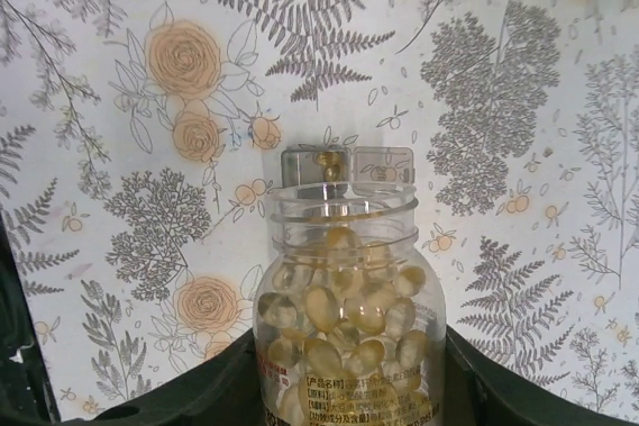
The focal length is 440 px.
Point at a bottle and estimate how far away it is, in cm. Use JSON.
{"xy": [350, 323], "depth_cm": 9.8}
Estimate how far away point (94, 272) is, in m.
0.272
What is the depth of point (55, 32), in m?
0.229
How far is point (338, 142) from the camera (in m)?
0.271
